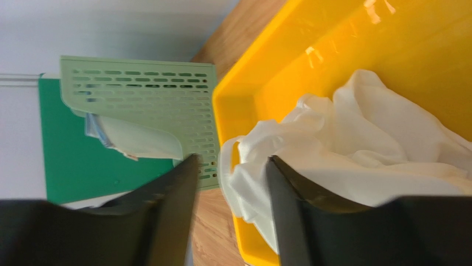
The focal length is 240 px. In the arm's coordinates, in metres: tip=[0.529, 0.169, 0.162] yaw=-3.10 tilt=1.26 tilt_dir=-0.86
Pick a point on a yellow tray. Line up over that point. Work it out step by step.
Yellow tray: at (402, 39)
Spot straight below the gripper: (339, 150)
Gap right in the picture ~ 0.026 m
Gap up in the picture ~ 0.087 m
Picture right, in the arm's axes = (cos(yaw), sin(yaw)) = (cos(-3.10), sin(-3.10)) = (-0.999, -0.042)
Picture up, in the arm's axes = (-sin(yaw), cos(yaw)) = (0.042, -0.999)
Move = gap right * picture right + gap up * picture up = 0.026 * (-0.999, -0.042) + 0.087 * (0.042, -0.999) = (-0.022, -0.088) m
Goal = tip + move = (0.529, 0.169) + (-0.022, -0.088) = (0.507, 0.081) m
Distance to move = sqrt((-0.022)**2 + (-0.088)**2) = 0.091 m
Already lined up (within 0.02 m)? 0.091 >= 0.02, so no
